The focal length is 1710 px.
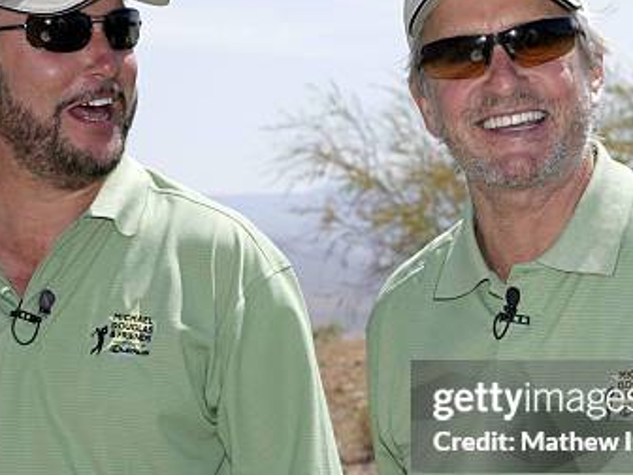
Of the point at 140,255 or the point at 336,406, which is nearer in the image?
the point at 140,255

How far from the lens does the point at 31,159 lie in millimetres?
3795

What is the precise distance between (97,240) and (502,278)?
88cm

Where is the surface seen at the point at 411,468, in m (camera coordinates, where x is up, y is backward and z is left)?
(-0.48, -3.58, -0.20)

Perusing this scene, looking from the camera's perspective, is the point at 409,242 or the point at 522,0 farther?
the point at 409,242

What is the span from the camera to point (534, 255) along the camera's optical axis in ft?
11.7

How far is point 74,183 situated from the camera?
3.80 m

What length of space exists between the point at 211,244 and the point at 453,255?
0.52 m

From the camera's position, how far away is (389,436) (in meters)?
3.73

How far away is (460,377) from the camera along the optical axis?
11.5 feet

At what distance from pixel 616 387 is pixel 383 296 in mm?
620

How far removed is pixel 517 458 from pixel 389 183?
1667cm

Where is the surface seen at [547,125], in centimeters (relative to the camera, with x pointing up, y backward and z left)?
(23, -358, -48)

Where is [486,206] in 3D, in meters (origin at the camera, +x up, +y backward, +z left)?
(0.07, -3.64, -0.36)

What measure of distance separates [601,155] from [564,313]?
16.2 inches

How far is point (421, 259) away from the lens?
3.78m

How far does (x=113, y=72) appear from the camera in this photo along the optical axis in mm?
3835

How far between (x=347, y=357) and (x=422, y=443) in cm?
1721

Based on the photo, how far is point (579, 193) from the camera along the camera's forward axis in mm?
3590

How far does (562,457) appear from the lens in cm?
340

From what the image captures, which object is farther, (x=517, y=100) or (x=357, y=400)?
(x=357, y=400)
